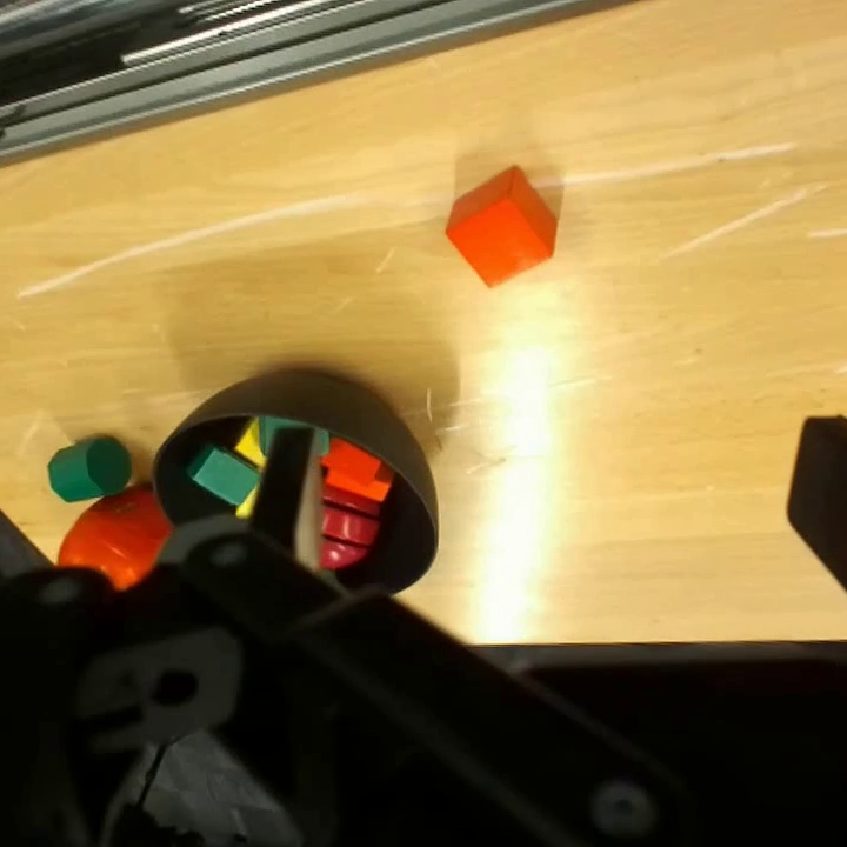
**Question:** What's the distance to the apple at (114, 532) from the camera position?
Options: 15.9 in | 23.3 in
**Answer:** 23.3 in

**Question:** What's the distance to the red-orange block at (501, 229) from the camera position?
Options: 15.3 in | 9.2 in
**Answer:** 15.3 in

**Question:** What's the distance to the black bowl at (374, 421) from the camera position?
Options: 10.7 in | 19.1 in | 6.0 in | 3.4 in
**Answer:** 19.1 in

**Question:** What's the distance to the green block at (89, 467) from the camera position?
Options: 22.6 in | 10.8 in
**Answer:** 22.6 in

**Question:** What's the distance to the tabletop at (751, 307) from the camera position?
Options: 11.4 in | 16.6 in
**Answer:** 16.6 in

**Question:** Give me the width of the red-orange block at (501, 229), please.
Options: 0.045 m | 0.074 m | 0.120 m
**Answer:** 0.045 m

